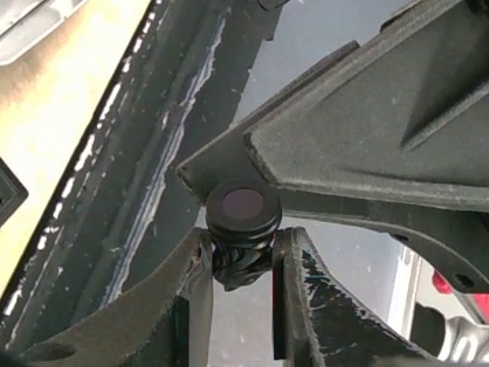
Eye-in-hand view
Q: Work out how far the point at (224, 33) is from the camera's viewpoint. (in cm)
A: About 47.2 centimetres from the camera.
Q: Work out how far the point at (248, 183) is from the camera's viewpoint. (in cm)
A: About 13.7 centimetres from the camera.
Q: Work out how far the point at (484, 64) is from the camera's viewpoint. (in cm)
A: About 14.0 centimetres from the camera.
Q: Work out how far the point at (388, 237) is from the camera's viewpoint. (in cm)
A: About 73.9 centimetres from the camera.
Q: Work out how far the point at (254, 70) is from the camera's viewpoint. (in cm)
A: About 50.6 centimetres from the camera.
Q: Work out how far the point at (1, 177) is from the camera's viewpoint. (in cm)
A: About 31.0 centimetres from the camera.
